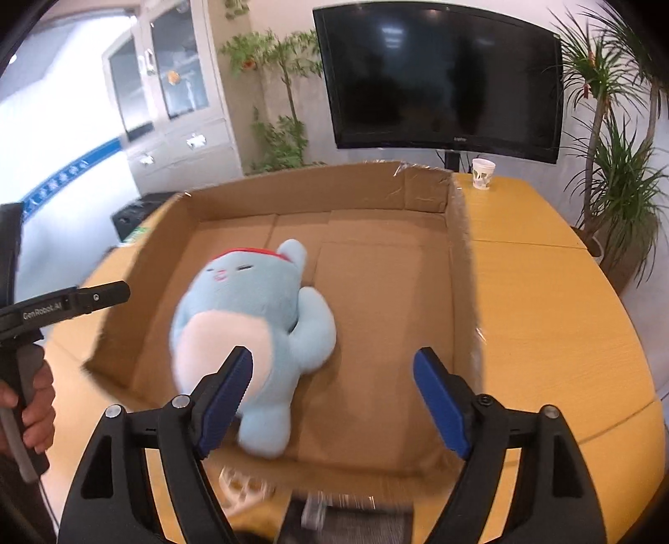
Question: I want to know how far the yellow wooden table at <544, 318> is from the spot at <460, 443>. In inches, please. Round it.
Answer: 15

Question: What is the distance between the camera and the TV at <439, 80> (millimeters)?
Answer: 765

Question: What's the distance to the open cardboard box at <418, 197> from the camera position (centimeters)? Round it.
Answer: 35

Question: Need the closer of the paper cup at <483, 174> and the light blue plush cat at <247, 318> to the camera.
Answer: light blue plush cat

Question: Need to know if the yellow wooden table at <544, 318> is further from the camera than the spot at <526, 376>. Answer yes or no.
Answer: yes

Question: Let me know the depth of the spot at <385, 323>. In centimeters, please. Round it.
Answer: 28

